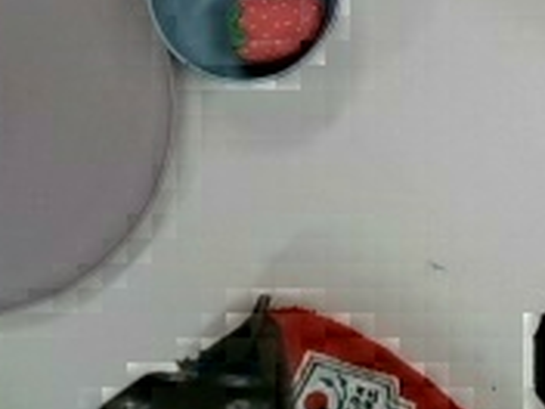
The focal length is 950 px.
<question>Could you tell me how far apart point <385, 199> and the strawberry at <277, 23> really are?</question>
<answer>0.122 m</answer>
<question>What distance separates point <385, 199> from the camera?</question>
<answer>0.571 m</answer>
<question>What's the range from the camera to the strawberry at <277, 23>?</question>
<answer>0.549 m</answer>
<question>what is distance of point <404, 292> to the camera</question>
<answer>0.573 m</answer>
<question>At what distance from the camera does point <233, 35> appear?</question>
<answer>0.558 m</answer>
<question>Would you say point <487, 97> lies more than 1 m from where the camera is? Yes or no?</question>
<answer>No</answer>
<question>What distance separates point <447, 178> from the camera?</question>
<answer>0.573 m</answer>
